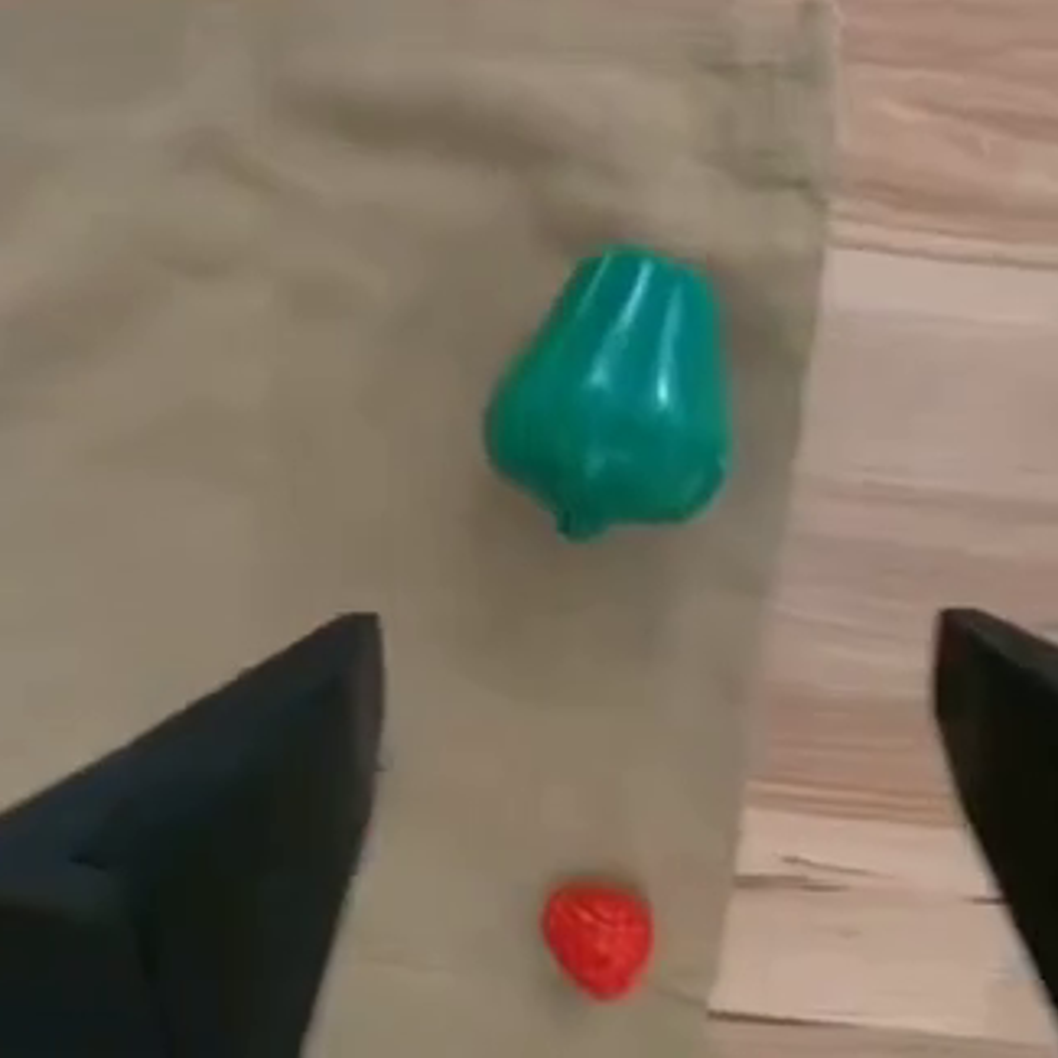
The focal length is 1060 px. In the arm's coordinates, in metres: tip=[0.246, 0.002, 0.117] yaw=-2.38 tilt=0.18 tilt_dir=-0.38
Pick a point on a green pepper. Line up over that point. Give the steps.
Green pepper: pixel (613, 389)
Where the gripper would land: (663, 470)
Offset right in the picture ≈ -0.010 m
Offset up in the picture ≈ 0.015 m
Picture right, in the arm's axes = (cos(yaw), sin(yaw)) = (cos(-2.38), sin(-2.38)) = (-0.724, -0.690)
Picture up, in the arm's axes = (-sin(yaw), cos(yaw)) = (0.690, -0.724)
Move = offset right × picture right + offset up × picture up = -0.010 × (-0.724, -0.690) + 0.015 × (0.690, -0.724) = (0.018, -0.004) m
Target = tip + move = (0.246, 0.002) + (0.018, -0.004) = (0.264, -0.002) m
Length of the move = √(0.018² + (-0.004)²) = 0.018 m
Already lined up (within 0.02 m)? 0.018 < 0.02, so yes
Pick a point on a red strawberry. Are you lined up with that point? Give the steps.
Red strawberry: pixel (600, 935)
Where the gripper would land: (663, 470)
Offset right in the picture ≈ -0.013 m
Offset up in the picture ≈ -0.122 m
Picture right, in the arm's axes = (cos(yaw), sin(yaw)) = (cos(-2.38), sin(-2.38)) = (-0.724, -0.690)
Picture up, in the arm's axes = (-sin(yaw), cos(yaw)) = (0.690, -0.724)
Move = offset right × picture right + offset up × picture up = -0.013 × (-0.724, -0.690) + (-0.122) × (0.690, -0.724) = (-0.075, 0.097) m
Target = tip + move = (0.246, 0.002) + (-0.075, 0.097) = (0.171, 0.099) m
Length of the move = √((-0.075)² + 0.097²) = 0.123 m
Lined up (within 0.02 m)? 0.123 ≥ 0.02, so no
